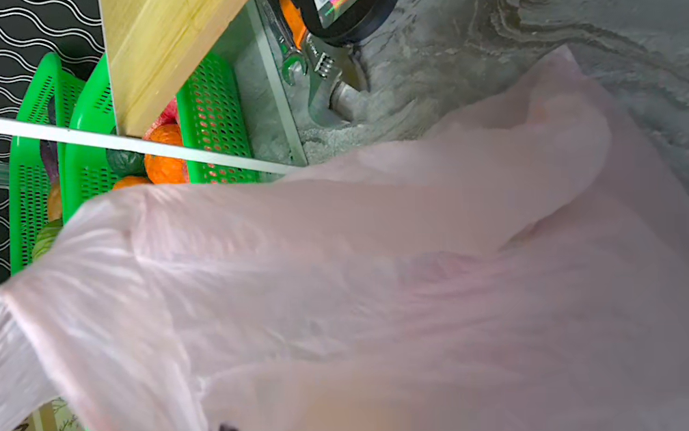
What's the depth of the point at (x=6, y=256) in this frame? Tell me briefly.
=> Depth: 28.8 inches.
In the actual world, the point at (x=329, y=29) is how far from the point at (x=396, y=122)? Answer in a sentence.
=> That's roughly 3.3 inches.
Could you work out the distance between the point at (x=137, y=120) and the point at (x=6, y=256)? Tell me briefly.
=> Just about 27.9 inches.
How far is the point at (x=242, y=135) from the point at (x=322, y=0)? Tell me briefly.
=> Approximately 5.1 inches.
